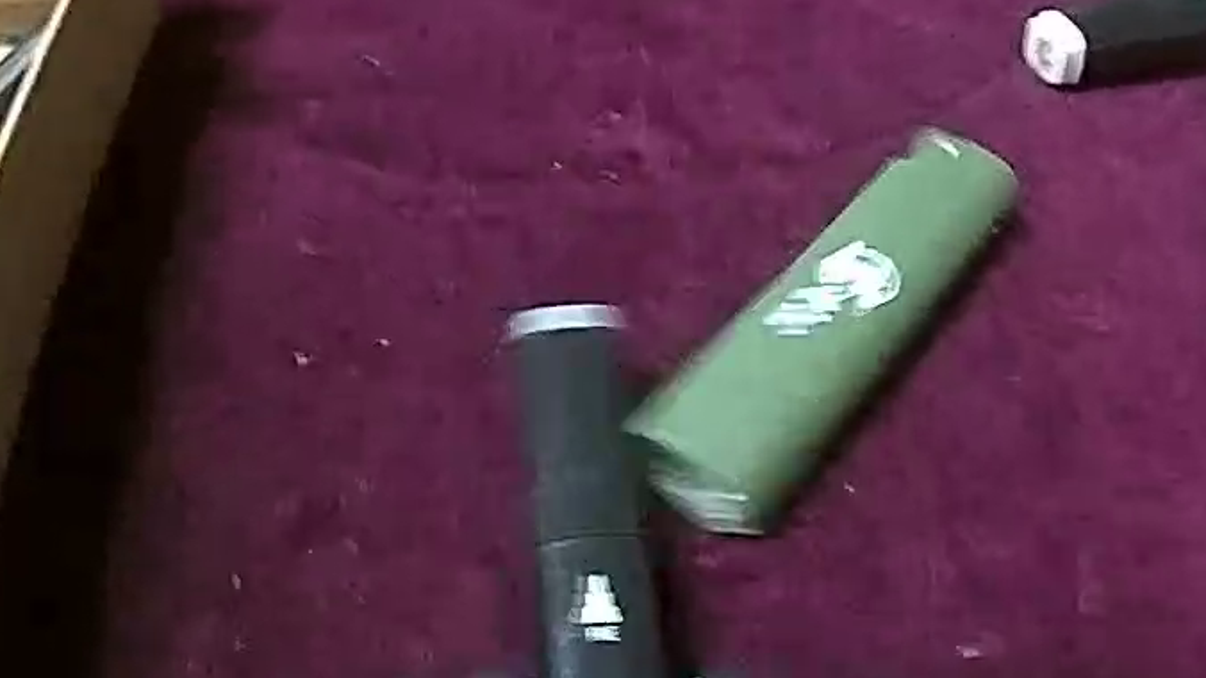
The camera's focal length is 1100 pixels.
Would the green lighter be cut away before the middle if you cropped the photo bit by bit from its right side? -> yes
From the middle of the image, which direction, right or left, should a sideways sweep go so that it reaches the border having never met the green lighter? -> left
